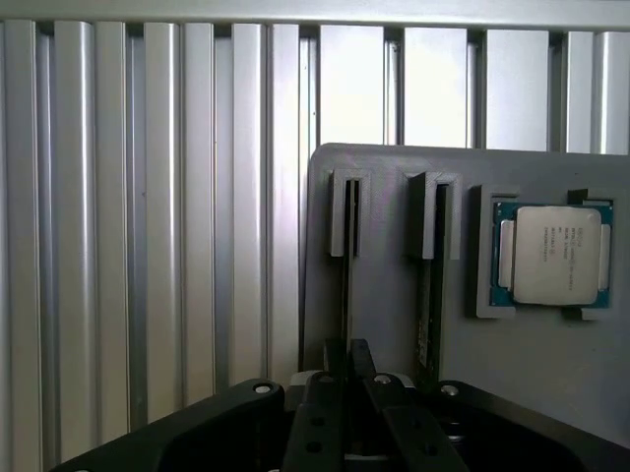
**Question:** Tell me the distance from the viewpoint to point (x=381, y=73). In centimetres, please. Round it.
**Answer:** About 18 centimetres.

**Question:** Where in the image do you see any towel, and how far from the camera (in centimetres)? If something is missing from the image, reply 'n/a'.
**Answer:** n/a

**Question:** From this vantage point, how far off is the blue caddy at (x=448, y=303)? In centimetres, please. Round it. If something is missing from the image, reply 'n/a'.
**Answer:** n/a

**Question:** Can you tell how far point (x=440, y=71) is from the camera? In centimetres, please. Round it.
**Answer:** About 18 centimetres.

